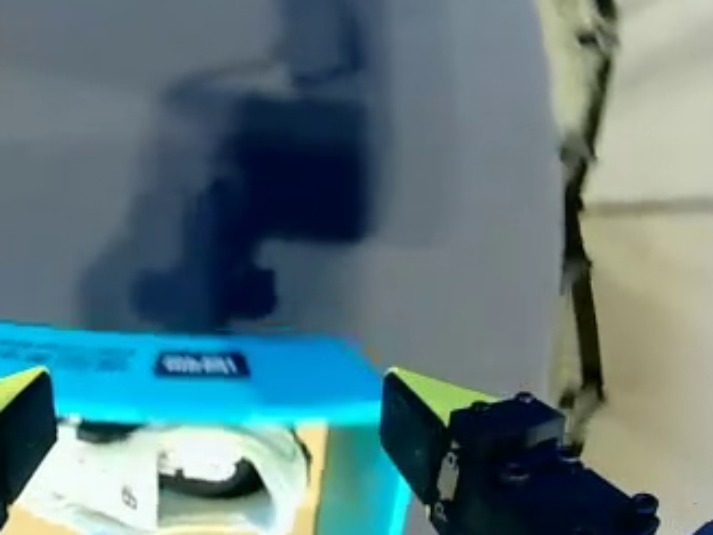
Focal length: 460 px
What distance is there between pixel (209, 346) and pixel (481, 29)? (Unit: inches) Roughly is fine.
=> 14 inches
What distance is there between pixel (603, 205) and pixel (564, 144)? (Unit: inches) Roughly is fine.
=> 10 inches
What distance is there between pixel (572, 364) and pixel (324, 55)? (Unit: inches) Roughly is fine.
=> 57 inches
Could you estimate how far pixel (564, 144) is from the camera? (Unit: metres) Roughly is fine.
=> 1.32 metres
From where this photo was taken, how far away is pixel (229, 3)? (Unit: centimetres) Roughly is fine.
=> 31 centimetres
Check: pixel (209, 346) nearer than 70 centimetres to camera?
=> yes
